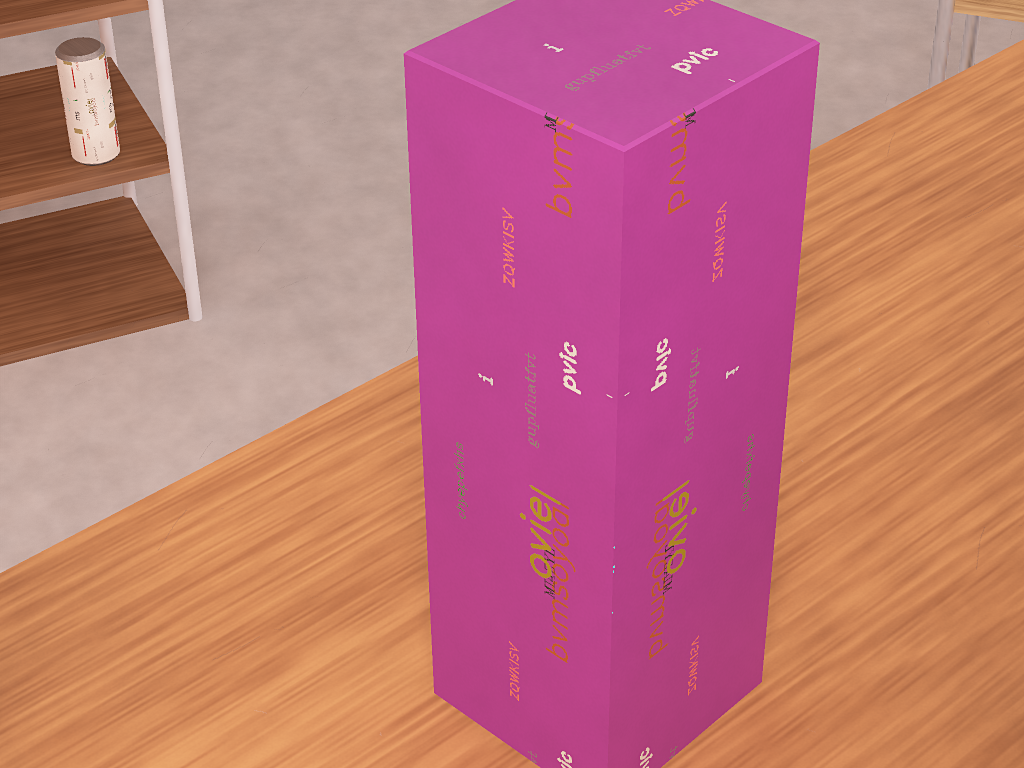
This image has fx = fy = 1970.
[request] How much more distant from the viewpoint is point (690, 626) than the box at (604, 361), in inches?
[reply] 3.0 inches
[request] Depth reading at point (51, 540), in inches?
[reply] 78.4 inches
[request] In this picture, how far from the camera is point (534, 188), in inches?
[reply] 17.2 inches
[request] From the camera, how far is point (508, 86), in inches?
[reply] 17.0 inches
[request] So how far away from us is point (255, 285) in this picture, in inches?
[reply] 93.1 inches
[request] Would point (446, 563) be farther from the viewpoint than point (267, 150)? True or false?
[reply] false
